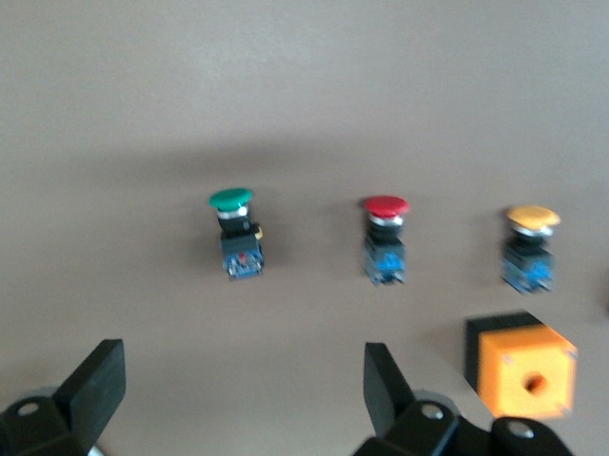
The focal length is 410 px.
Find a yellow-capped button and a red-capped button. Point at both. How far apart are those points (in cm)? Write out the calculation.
Yellow-capped button: at (529, 247), depth: about 38.8 cm
Red-capped button: at (386, 236), depth: about 37.4 cm
Gap across the image: about 14.2 cm
Depth gap = 38.8 - 37.4 = 1.4 cm
Total distance = sqrt(gap across the image^2 + depth gap^2) = sqrt(14.2^2 + 1.4^2) = 14.3 cm
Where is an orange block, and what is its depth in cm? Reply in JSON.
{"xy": [521, 366], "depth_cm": 38.1}
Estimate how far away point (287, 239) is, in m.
0.400
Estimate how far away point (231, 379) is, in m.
0.435
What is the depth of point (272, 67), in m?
0.358
